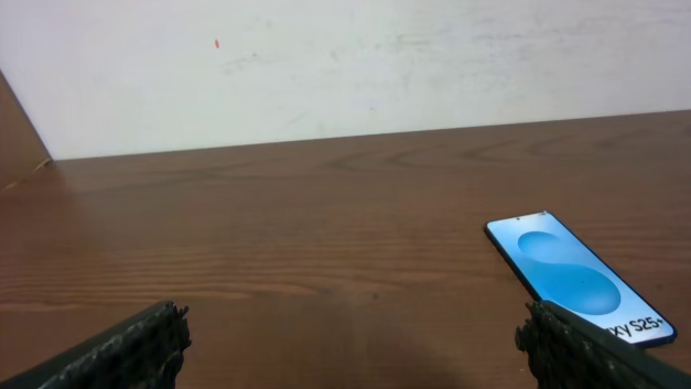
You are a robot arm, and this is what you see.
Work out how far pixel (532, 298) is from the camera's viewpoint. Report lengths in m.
0.293 metres.
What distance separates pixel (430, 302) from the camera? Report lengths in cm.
30.0 centimetres.
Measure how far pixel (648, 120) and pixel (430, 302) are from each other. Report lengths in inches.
21.4 inches.
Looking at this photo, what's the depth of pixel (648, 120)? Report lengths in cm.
56.9 centimetres.
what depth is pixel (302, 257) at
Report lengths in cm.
36.3 centimetres.
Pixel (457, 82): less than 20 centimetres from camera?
Nope.
